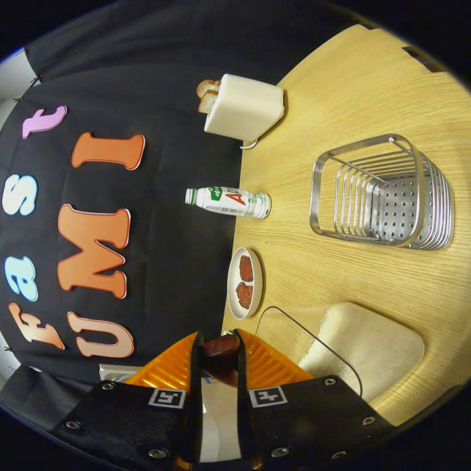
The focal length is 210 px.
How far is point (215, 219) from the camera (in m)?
0.80
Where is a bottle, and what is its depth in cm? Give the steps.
Location: (223, 200)
Endpoints: (186, 194), (270, 206)
Apparent size = sqrt((270 - 186)^2 + (206 - 194)^2) = 85 px
Physical size: about 17.7 cm
Distance from the camera = focal length * physical size / apparent size = 210 * 17.7 / 85 = 43.7 cm
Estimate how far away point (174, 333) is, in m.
0.83
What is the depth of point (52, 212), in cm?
65.3
